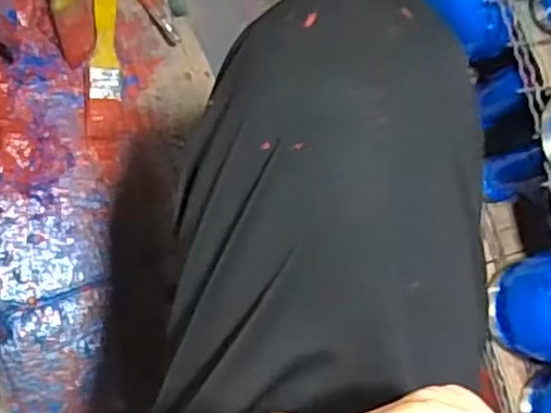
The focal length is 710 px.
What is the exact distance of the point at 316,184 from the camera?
1.048ft

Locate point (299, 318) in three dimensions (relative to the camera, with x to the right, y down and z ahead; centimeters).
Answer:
(0.9, 5.0, 32.2)

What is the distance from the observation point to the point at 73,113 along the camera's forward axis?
682 mm

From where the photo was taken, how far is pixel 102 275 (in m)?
0.671

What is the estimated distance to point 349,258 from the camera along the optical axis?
0.317 m

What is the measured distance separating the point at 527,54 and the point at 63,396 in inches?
18.85

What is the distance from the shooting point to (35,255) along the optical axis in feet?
2.121

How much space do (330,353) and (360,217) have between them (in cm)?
6.0

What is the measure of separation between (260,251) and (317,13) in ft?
0.344

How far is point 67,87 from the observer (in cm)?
68.6

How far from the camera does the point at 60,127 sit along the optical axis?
2.208ft

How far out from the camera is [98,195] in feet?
2.223

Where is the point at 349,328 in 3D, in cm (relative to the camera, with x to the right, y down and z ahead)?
(3.0, 5.4, 31.7)

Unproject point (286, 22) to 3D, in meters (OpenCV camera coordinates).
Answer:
(0.002, -0.080, 0.334)

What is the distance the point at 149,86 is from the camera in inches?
28.30
